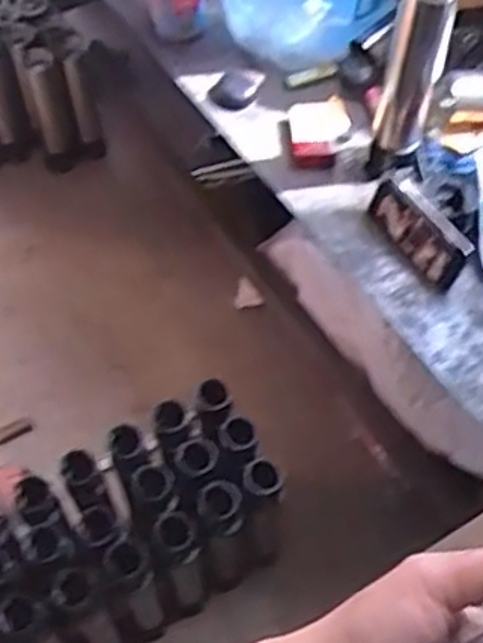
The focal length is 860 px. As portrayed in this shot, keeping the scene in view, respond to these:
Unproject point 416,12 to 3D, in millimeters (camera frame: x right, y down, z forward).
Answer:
(199, -350, 995)

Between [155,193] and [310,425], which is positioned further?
[155,193]

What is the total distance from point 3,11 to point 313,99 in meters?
0.845

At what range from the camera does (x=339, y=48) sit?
1297mm

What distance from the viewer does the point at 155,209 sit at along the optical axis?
1.918 meters

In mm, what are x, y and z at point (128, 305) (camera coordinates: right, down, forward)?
(-231, -31, 1791)

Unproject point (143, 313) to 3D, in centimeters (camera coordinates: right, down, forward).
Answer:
(-20.0, -1.6, 178.9)

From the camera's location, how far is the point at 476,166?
1.139 metres

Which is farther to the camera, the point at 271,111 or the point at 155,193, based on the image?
the point at 155,193

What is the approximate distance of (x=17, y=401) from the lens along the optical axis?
1698 mm

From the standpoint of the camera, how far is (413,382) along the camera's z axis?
53.12 inches

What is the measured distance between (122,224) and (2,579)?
912 mm

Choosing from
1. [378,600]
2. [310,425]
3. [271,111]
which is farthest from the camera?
[310,425]

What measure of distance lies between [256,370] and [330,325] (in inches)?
8.09

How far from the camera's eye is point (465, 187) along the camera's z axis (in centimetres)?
110.0

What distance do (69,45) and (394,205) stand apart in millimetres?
928

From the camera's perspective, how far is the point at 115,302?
5.887 feet

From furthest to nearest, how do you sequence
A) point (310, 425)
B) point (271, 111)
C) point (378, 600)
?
point (310, 425)
point (271, 111)
point (378, 600)

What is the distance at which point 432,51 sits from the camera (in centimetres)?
104.2

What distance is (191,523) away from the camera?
1206mm

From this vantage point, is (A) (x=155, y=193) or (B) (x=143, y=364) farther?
(A) (x=155, y=193)

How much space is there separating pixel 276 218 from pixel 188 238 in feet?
0.650

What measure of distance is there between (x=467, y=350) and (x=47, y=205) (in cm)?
111.0
